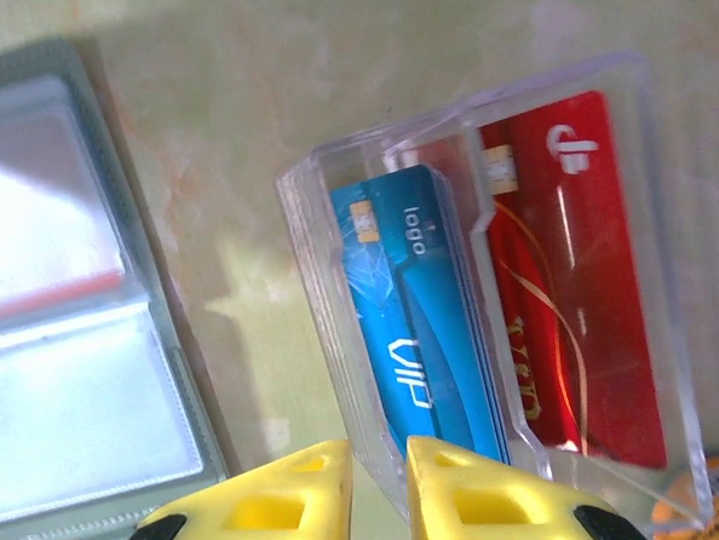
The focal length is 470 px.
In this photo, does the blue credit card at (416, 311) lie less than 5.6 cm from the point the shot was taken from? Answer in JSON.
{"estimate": false}
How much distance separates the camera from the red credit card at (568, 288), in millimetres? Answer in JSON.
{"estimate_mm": 105}
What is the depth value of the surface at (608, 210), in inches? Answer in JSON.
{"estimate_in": 3.8}
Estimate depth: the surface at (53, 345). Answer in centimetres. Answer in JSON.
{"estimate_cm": 15.6}
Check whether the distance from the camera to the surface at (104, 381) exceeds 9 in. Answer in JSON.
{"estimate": false}
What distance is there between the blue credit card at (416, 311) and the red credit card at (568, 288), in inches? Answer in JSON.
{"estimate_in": 1.4}
